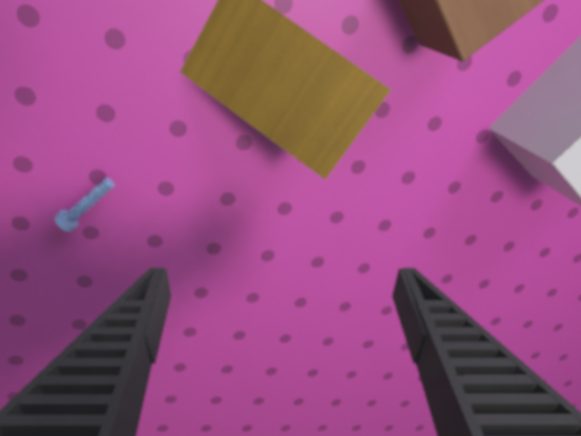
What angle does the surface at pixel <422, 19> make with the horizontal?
Approx. 90 deg.

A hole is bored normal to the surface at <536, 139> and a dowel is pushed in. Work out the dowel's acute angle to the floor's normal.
Approx. 90 deg.

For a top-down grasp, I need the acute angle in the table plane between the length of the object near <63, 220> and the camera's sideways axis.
Approx. 36 deg.

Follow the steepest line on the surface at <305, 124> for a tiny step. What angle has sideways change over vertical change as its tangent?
Approx. 55 deg.

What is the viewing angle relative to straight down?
Approx. 35 deg.

